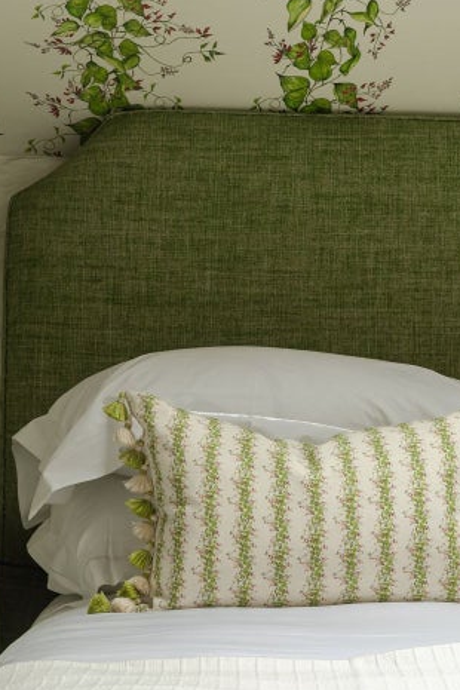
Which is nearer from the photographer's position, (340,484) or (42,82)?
(340,484)

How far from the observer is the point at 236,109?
2.76m

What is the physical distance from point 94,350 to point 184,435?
564 mm

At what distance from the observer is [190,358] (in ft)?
7.82

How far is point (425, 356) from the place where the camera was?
2.69 m

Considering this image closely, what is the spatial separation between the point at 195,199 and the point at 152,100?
9.1 inches

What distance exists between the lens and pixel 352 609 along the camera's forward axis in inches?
79.1

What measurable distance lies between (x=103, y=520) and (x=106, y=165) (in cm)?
70

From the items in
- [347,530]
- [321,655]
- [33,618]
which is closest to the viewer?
[321,655]

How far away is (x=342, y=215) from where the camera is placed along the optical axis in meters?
2.68

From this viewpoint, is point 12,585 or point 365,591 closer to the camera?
point 365,591

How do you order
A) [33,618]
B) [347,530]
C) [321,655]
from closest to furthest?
1. [321,655]
2. [347,530]
3. [33,618]

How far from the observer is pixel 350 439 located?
2167 mm

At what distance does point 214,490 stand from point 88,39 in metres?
1.01

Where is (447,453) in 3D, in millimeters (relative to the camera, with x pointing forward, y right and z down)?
(2163, 317, 159)

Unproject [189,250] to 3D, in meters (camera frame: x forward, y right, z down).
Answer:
(2.67, -0.07, -0.17)

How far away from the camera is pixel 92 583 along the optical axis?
2259mm

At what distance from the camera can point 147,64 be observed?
2740 millimetres

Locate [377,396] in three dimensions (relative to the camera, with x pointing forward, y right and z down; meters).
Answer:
(2.34, 0.23, 0.08)

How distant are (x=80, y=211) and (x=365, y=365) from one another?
1.99 feet

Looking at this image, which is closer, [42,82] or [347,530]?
[347,530]

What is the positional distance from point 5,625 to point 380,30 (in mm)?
1283

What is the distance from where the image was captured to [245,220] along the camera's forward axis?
2672 mm
